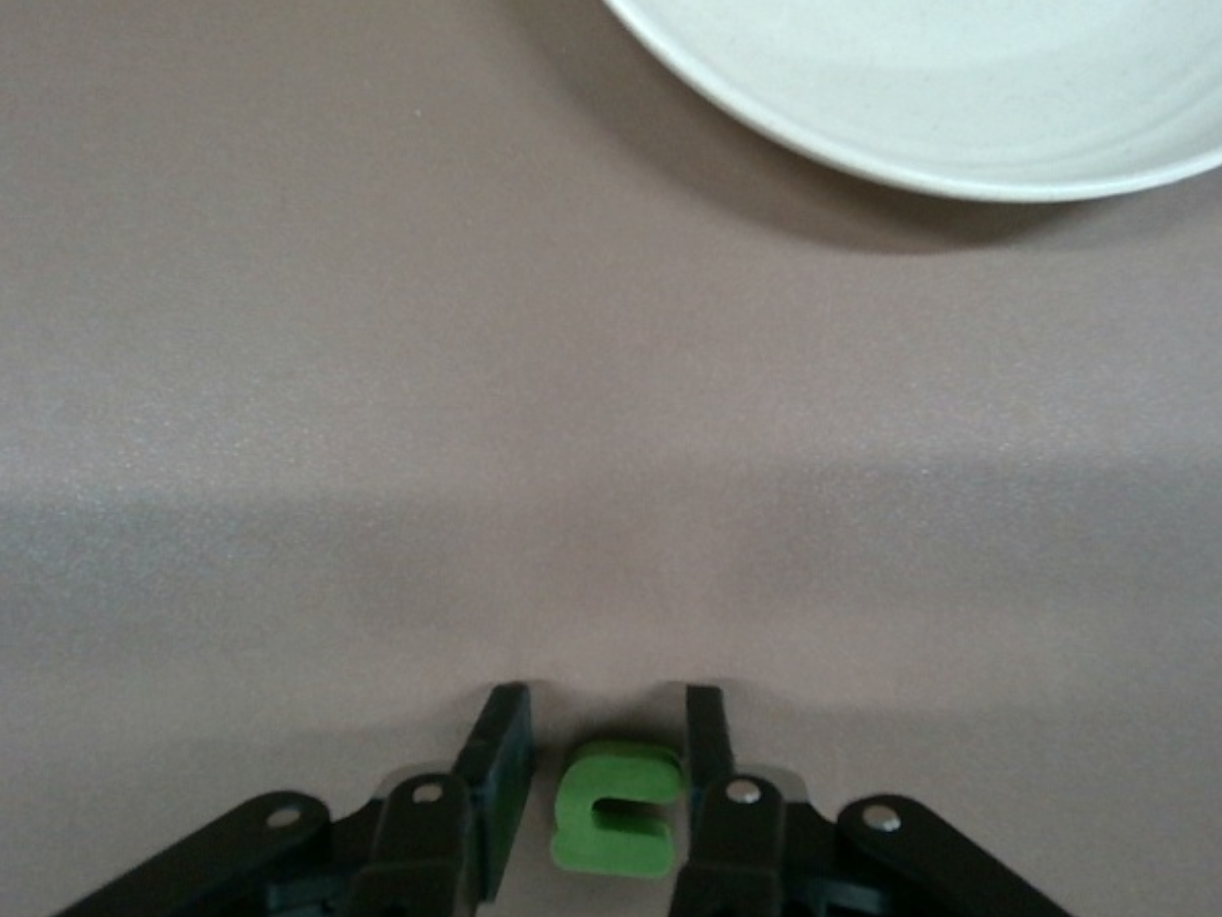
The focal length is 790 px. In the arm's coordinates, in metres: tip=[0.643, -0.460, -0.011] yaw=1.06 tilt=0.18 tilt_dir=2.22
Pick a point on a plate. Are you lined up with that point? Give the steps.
Plate: at (972, 82)
Going straight down, the gripper lands at: (607, 760)
Error right in the picture ~ 0.081 m
Error up in the picture ~ 0.142 m
Picture right, in the arm's axes = (cos(yaw), sin(yaw)) = (cos(1.06), sin(1.06)) = (0.489, 0.872)
Picture up, in the arm's axes = (-sin(yaw), cos(yaw)) = (-0.872, 0.489)
Move = error right * picture right + error up * picture up = 0.081 * (0.489, 0.872) + 0.142 * (-0.872, 0.489) = (-0.084, 0.140) m
Target = tip + move = (0.643, -0.460) + (-0.084, 0.140) = (0.559, -0.320) m
Length of the move = sqrt((-0.084)**2 + 0.140**2) = 0.163 m
Lined up (within 0.02 m)? 0.163 >= 0.02, so no
